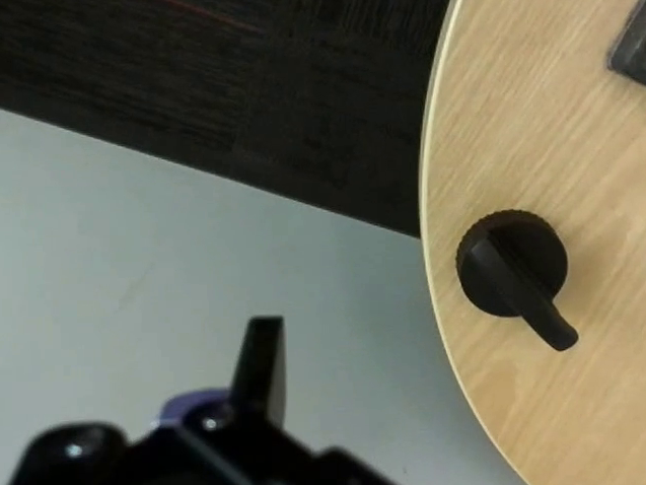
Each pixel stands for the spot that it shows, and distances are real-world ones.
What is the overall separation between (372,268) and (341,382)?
304 mm

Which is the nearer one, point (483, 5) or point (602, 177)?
point (483, 5)

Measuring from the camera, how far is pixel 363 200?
1.195m

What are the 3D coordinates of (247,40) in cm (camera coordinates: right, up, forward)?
(-11.1, 30.1, 111.8)

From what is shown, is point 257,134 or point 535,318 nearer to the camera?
point 535,318

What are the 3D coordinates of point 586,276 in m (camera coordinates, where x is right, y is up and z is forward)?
(0.176, -0.023, 0.492)

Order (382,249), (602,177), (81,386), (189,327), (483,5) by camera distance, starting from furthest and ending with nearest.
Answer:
1. (382,249)
2. (189,327)
3. (81,386)
4. (602,177)
5. (483,5)

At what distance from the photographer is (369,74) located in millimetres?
1135

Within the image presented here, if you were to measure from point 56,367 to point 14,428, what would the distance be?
79mm

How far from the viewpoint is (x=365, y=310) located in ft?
2.966

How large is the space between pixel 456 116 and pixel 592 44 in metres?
0.087

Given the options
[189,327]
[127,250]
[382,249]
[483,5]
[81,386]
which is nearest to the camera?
[483,5]

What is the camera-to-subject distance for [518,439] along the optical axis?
546 millimetres

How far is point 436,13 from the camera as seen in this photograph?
3.617 ft

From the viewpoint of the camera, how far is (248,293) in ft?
2.777

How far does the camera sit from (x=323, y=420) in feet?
2.217

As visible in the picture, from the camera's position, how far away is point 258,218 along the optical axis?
3.455ft

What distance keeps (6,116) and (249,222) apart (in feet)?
1.282

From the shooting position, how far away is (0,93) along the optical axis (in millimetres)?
1144

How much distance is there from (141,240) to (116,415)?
0.322m

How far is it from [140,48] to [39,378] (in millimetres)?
658

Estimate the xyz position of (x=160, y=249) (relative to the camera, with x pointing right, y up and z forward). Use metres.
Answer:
(-0.189, -0.008, 0.873)

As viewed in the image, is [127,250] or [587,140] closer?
[587,140]
